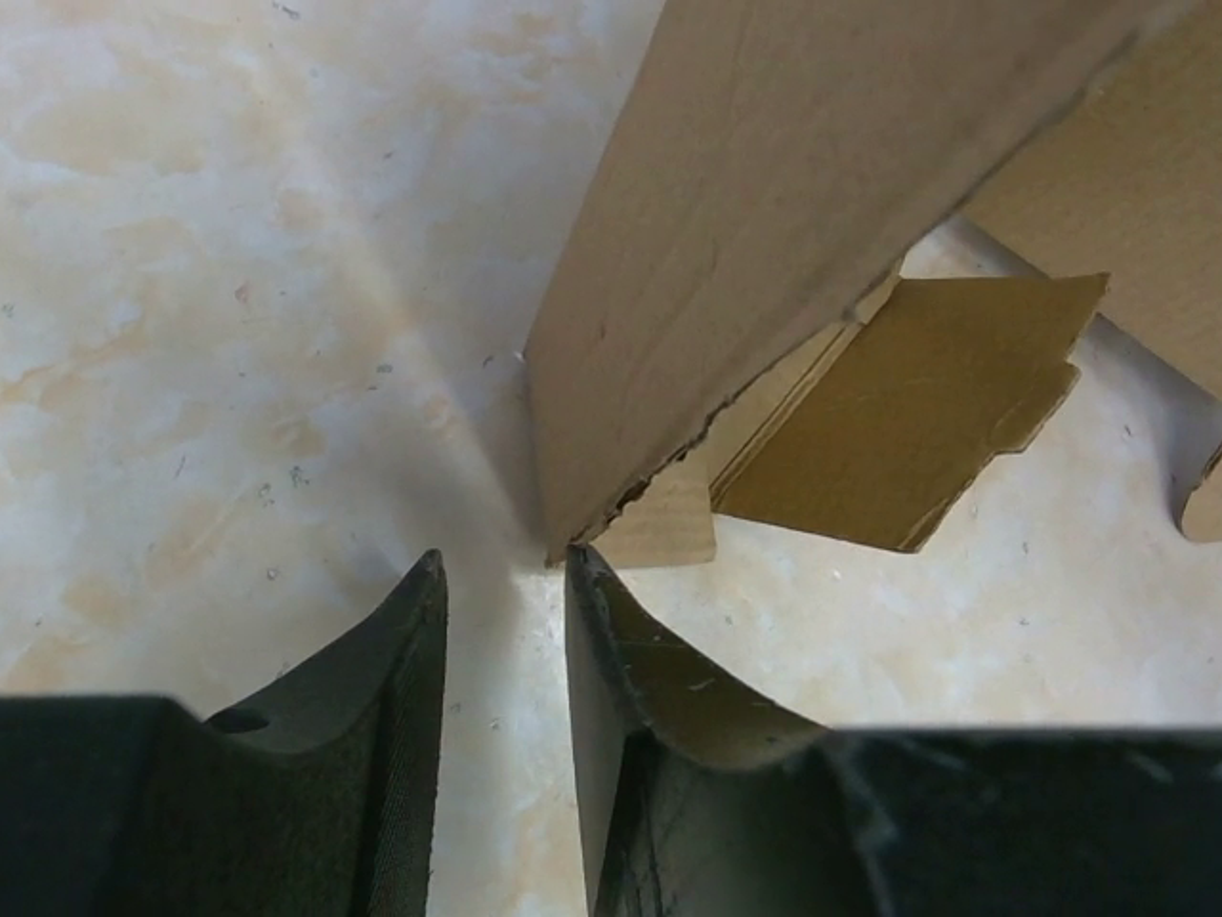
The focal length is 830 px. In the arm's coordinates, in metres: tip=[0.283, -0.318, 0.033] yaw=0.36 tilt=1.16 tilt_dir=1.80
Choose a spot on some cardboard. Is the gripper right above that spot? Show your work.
Cardboard: pixel (825, 113)
Going straight down, the gripper lands at: (484, 578)
Error right in the image ~ 0.003 m
Error up in the image ~ 0.027 m
Image right, in the arm's axes = (cos(yaw), sin(yaw)) = (cos(0.36), sin(0.36)) = (0.936, 0.352)
Image up, in the arm's axes = (-sin(yaw), cos(yaw)) = (-0.352, 0.936)
Move = error right * image right + error up * image up = 0.003 * (0.936, 0.352) + 0.027 * (-0.352, 0.936) = (-0.007, 0.026) m
Goal = tip + move = (0.283, -0.318) + (-0.007, 0.026) = (0.276, -0.292) m
Distance to move = sqrt((-0.007)**2 + 0.026**2) = 0.027 m
Lined up (within 0.02 m)? 0.027 >= 0.02, so no
